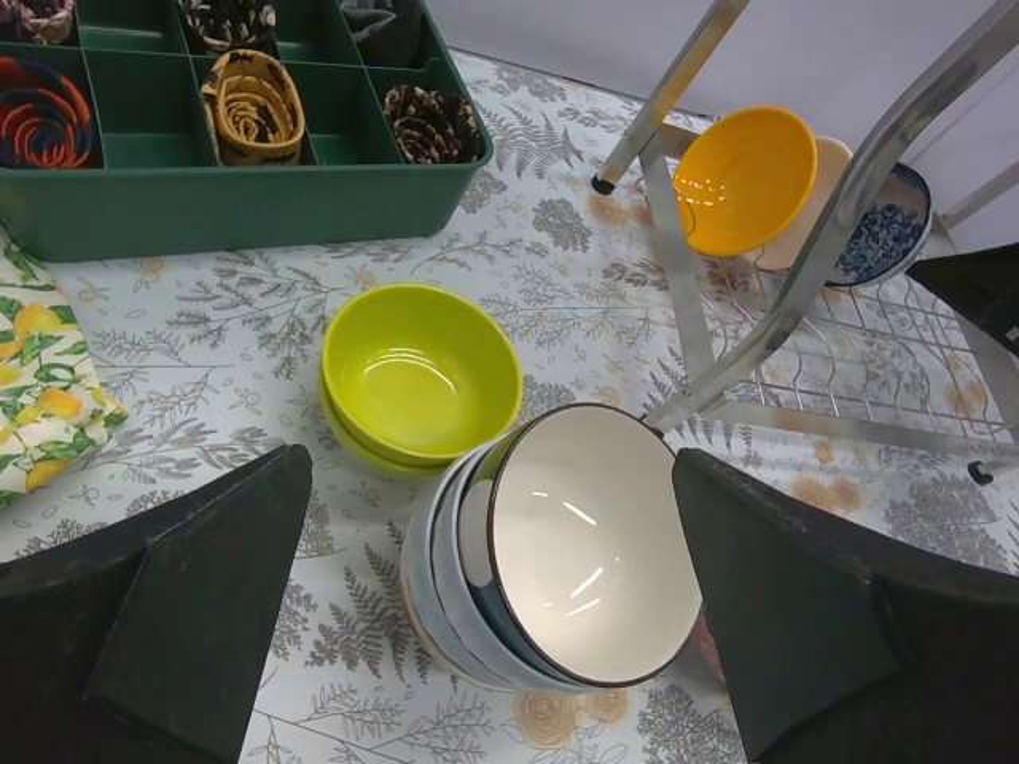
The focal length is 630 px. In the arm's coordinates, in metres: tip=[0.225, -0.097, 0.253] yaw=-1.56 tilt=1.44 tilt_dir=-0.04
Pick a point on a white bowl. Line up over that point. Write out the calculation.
White bowl: at (570, 510)
Going straight down, the gripper lands at: (328, 632)
Offset right in the image ≈ 0.095 m
Offset up in the image ≈ 0.048 m
Image right, in the arm's axes = (cos(yaw), sin(yaw)) = (cos(-1.56), sin(-1.56)) = (0.011, -1.000)
Image up, in the arm's axes = (-sin(yaw), cos(yaw)) = (1.000, 0.011)
Move = offset right × image right + offset up × image up = 0.095 × (0.011, -1.000) + 0.048 × (1.000, 0.011) = (0.049, -0.094) m
Target = tip + move = (0.225, -0.097) + (0.049, -0.094) = (0.274, -0.191) m
Distance to move = √(0.049² + (-0.094)²) = 0.106 m
Lined up before moving (within 0.02 m)? 0.106 ≥ 0.02, so no
